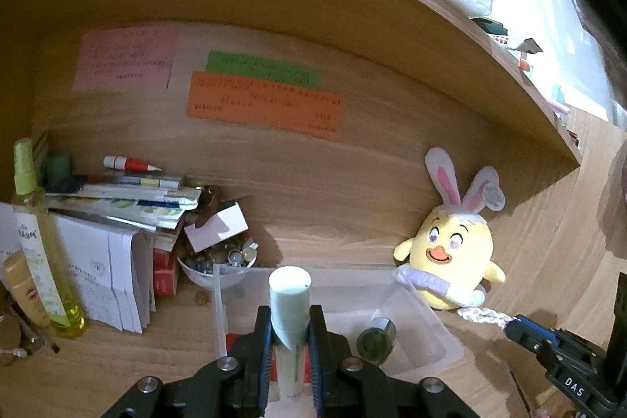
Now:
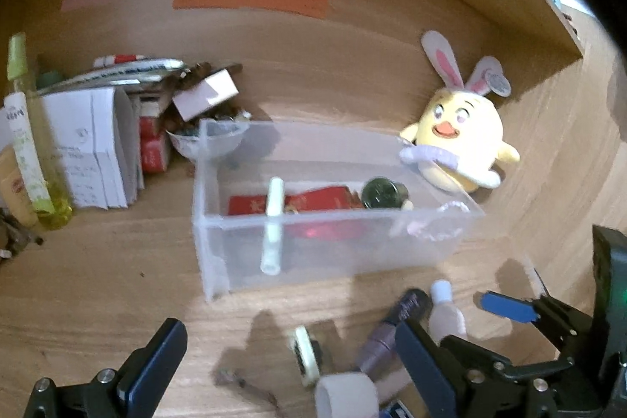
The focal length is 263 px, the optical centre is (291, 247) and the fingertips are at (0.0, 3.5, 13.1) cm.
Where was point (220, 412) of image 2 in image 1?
out of view
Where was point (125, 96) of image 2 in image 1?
[141, 238]
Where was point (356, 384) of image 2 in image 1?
out of view
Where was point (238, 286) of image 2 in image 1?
out of view
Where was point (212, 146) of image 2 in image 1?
[223, 282]
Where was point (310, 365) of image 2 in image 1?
out of view
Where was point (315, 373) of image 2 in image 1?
out of view
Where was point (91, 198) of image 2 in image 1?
[105, 317]
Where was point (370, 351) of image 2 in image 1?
out of view
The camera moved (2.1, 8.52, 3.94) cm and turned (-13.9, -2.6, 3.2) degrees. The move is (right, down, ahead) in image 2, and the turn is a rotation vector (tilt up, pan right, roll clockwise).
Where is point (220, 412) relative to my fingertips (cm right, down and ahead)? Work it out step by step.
In image 1: out of view, so can't triangulate
Estimated depth ~ 13.3 cm
Right of the camera ~ -4.3 cm
Down from the camera ~ 10.1 cm
From the fingertips = (right, down, depth) - fingertips = (-4.3, 10.1, 13.3) - (0.0, 3.5, 13.1) = (-4.3, 6.6, 0.2) cm
Between the fingers? no
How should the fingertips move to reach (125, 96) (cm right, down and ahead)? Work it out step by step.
In image 1: (141, 238)
Lens distortion: too large to triangulate
Estimated depth ~ 17.7 cm
Right of the camera ~ -15.4 cm
Down from the camera ~ -14.0 cm
From the fingertips = (right, down, depth) - fingertips = (-15.4, -14.0, 17.7) - (0.0, 3.5, 13.1) = (-15.4, -17.5, 4.6) cm
Between the fingers? no
